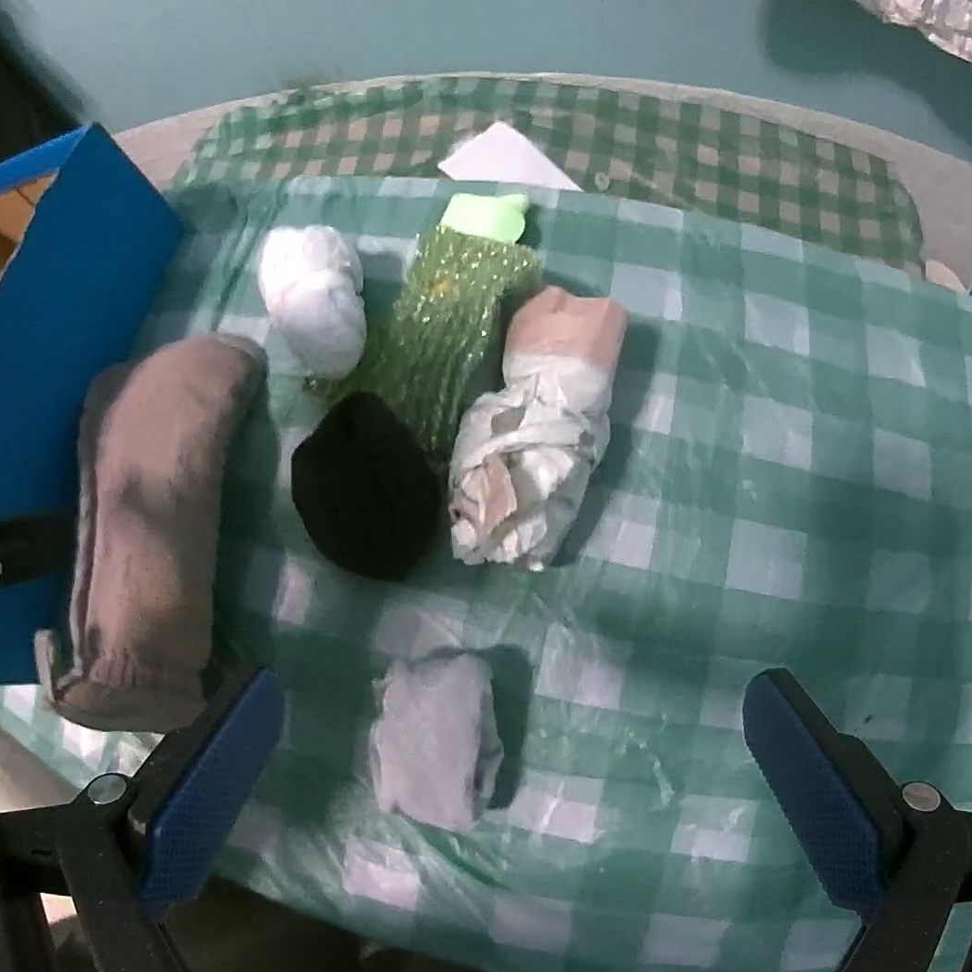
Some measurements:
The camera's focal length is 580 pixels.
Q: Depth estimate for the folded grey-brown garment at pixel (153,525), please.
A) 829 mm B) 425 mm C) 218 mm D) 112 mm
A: C)
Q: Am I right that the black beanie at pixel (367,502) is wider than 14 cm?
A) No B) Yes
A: A)
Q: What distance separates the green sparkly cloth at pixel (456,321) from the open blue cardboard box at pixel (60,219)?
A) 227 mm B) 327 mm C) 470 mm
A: A)
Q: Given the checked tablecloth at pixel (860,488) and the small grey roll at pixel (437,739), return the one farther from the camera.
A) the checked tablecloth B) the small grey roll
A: A)
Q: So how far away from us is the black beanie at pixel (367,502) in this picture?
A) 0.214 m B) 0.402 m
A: A)
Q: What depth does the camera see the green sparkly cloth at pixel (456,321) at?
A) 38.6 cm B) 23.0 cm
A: B)
